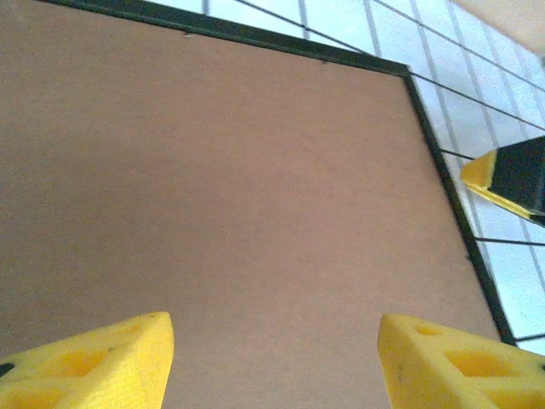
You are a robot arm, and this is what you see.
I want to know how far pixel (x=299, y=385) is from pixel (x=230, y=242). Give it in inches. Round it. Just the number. 4
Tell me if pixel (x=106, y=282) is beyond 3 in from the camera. Yes
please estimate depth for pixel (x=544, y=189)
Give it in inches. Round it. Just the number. 10
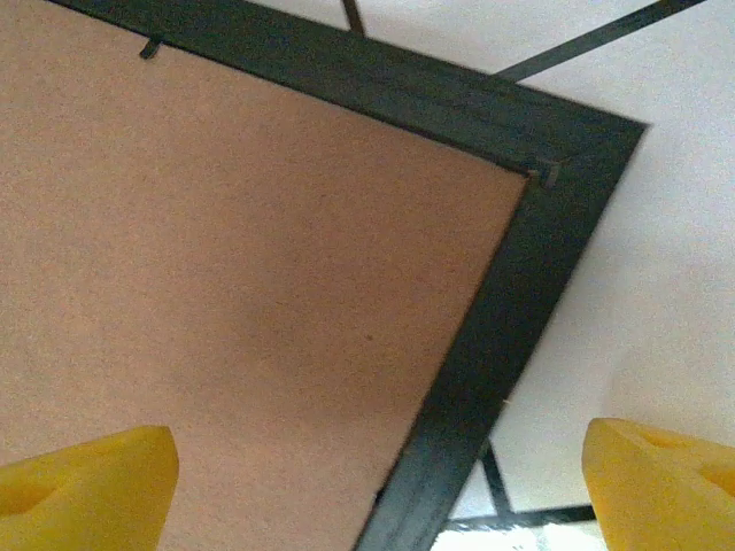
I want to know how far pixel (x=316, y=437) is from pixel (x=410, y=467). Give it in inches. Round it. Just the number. 1
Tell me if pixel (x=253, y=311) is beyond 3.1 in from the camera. Yes
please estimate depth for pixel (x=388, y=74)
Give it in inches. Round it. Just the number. 4
